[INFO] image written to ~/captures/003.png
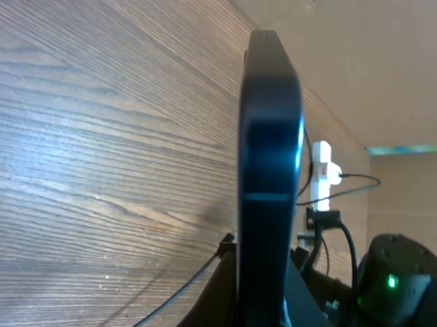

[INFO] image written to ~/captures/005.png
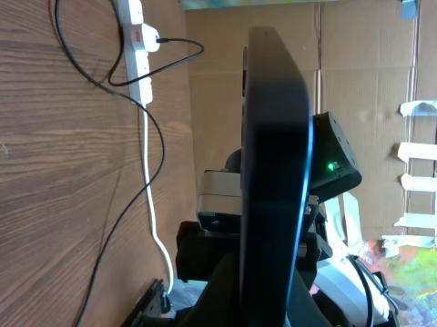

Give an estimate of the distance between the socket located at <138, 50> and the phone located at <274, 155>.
24.3 inches

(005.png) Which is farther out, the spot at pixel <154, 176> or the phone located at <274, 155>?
the spot at pixel <154, 176>

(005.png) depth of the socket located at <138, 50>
23.5 inches

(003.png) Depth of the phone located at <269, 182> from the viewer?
1.9 inches

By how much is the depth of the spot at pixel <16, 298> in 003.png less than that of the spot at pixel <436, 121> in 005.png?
25.2 inches

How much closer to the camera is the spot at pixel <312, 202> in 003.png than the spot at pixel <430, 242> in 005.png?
12.4 inches

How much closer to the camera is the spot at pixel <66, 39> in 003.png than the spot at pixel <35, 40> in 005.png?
2.7 inches

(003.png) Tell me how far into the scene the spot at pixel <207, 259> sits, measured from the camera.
17.4 inches

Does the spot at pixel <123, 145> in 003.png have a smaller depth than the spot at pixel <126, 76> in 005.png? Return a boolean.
true

